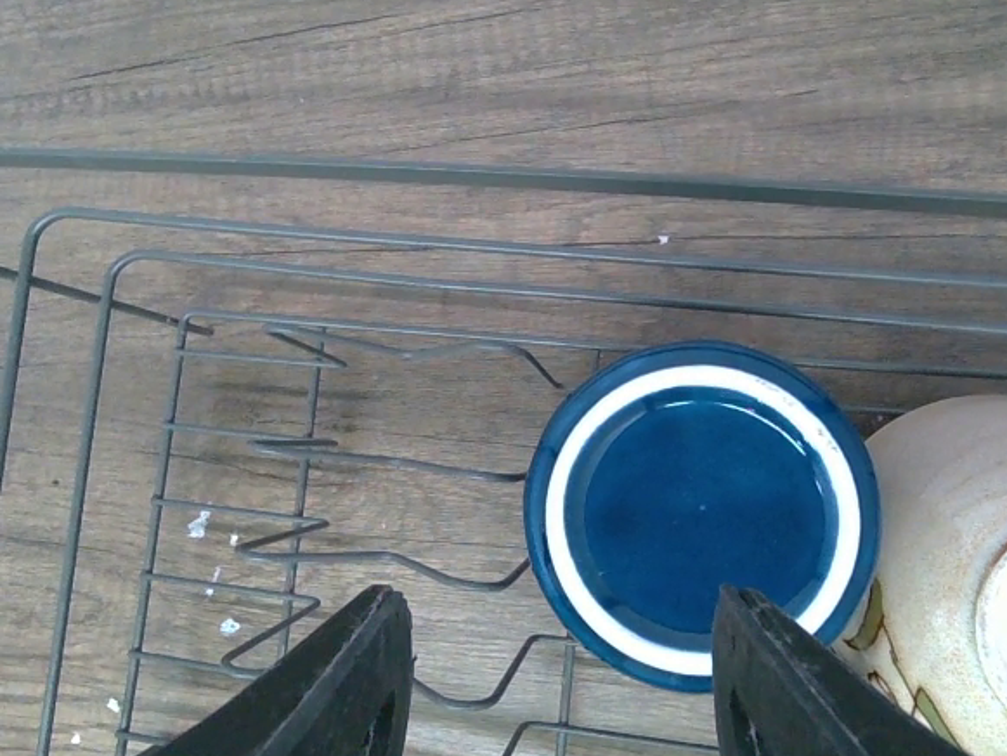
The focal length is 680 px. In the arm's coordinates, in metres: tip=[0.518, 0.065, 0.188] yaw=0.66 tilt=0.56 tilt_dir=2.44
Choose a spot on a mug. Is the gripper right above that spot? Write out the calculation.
Mug: at (702, 510)
Where the gripper would land: (597, 561)
Error right in the image ≈ 0.025 m
Error up in the image ≈ 0.012 m
Image right, in the arm's axes = (cos(yaw), sin(yaw)) = (cos(0.66), sin(0.66)) = (0.790, 0.613)
Image up, in the arm's axes = (-sin(yaw), cos(yaw)) = (-0.613, 0.790)
Move = error right × image right + error up × image up = 0.025 × (0.790, 0.613) + 0.012 × (-0.613, 0.790) = (0.012, 0.025) m
Target = tip + move = (0.518, 0.065) + (0.012, 0.025) = (0.530, 0.090) m
Distance to move = √(0.012² + 0.025²) = 0.028 m
Lined up (within 0.02 m)? 0.028 ≥ 0.02, so no
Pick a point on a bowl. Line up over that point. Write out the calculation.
Bowl: at (1006, 574)
Where the gripper would land: (597, 561)
Error right in the image ≈ 0.097 m
Error up in the image ≈ -0.003 m
Image right, in the arm's axes = (cos(yaw), sin(yaw)) = (cos(0.66), sin(0.66)) = (0.790, 0.613)
Image up, in the arm's axes = (-sin(yaw), cos(yaw)) = (-0.613, 0.790)
Move = error right × image right + error up × image up = 0.097 × (0.790, 0.613) + (-0.003) × (-0.613, 0.790) = (0.078, 0.057) m
Target = tip + move = (0.518, 0.065) + (0.078, 0.057) = (0.596, 0.122) m
Distance to move = √(0.078² + 0.057²) = 0.097 m
Already lined up (within 0.02 m)? 0.097 ≥ 0.02, so no
